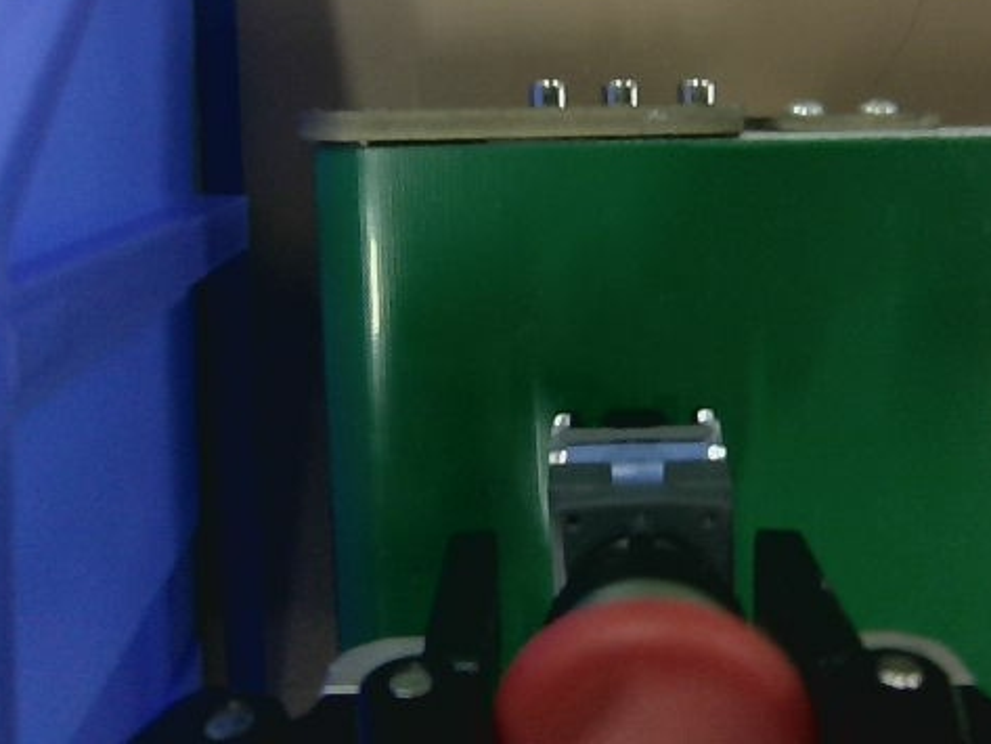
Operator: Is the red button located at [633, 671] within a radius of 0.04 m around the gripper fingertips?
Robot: no
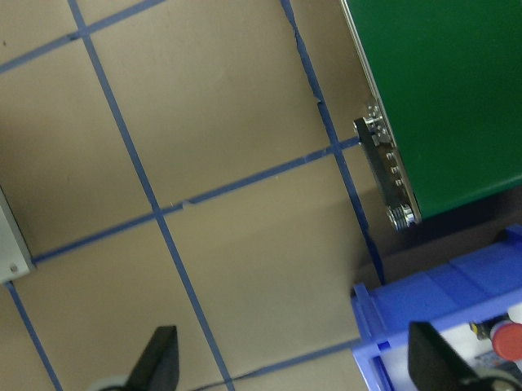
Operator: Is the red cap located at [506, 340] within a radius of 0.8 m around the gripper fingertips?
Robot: yes
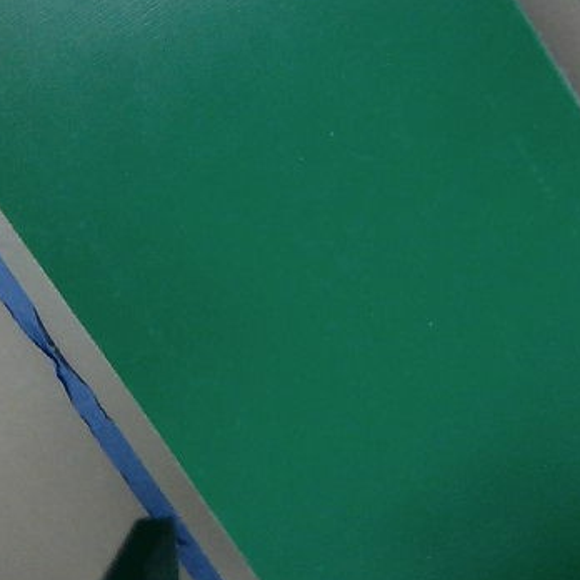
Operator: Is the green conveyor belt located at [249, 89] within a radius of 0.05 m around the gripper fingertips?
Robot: no
